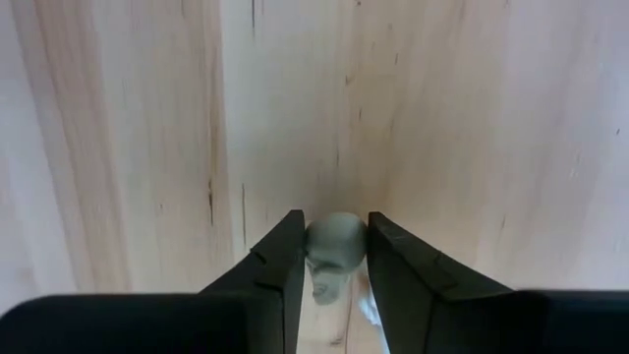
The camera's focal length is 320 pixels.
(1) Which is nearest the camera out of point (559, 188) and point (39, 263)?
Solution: Looks like point (559, 188).
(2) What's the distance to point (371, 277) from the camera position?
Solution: Its depth is about 0.099 m.
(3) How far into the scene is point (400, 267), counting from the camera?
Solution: Roughly 0.076 m.
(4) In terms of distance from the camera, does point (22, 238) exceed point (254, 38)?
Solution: yes
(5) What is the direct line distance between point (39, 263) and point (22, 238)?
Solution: I get 0.012 m.
